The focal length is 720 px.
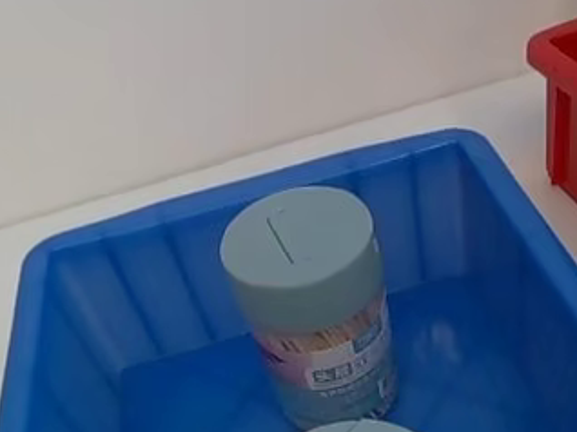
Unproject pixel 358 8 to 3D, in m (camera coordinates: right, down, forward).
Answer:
(0.037, -0.109, 0.383)

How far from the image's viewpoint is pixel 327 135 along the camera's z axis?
16.21 inches

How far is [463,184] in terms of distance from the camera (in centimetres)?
26.8

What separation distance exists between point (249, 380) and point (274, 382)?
0.145ft

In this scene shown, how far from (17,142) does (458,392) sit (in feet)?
0.84

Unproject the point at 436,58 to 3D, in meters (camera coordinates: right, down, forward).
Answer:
(0.084, -0.089, 0.408)

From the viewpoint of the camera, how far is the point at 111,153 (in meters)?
0.39

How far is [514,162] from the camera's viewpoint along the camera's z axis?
361 mm

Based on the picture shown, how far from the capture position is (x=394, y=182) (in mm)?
266

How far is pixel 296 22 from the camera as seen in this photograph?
380 mm

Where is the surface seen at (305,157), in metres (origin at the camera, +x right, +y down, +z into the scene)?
(0.010, -0.032, 0.398)

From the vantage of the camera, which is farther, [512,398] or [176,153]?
[176,153]

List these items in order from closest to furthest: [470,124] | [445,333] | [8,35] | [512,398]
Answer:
[512,398] < [445,333] < [8,35] < [470,124]

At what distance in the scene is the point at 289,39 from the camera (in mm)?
384

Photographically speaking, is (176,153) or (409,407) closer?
(409,407)

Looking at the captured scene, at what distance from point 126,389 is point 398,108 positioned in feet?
0.74

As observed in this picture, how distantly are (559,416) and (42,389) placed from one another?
0.16 meters

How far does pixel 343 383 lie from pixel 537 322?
64 millimetres

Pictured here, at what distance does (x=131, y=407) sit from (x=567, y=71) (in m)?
0.22

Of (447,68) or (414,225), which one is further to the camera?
(447,68)

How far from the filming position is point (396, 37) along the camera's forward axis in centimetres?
39.7

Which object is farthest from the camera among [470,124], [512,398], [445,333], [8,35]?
[470,124]

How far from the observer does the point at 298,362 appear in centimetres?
21.7
